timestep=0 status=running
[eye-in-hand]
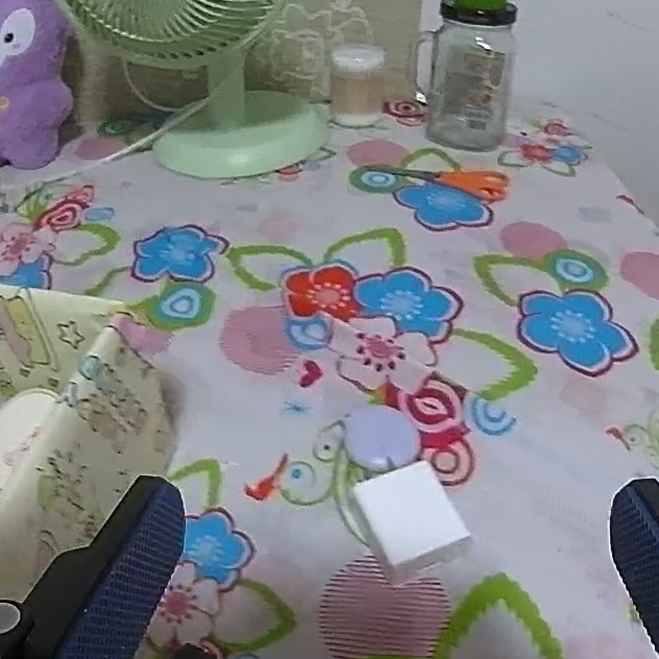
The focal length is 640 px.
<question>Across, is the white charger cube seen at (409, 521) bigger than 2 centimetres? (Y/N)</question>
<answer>Y</answer>
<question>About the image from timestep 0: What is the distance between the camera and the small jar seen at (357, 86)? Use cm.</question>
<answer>about 61.6 centimetres</answer>
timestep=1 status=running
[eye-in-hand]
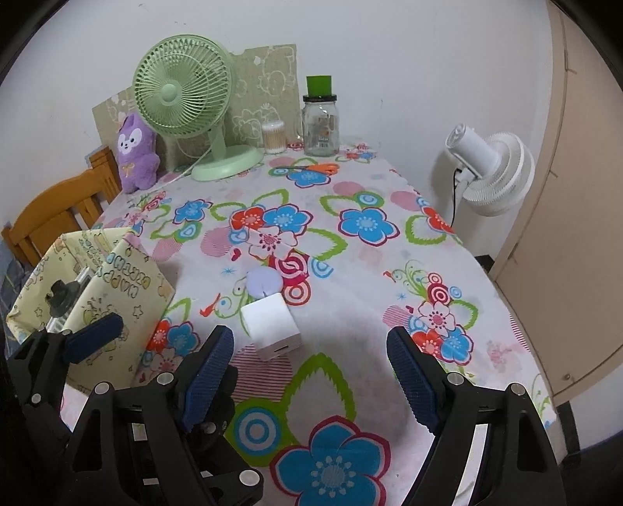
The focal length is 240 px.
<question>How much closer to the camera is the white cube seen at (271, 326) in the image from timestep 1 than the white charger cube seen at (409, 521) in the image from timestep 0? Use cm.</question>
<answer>8.4 centimetres</answer>
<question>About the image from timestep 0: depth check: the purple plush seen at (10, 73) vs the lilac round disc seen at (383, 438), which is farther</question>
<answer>the purple plush</answer>
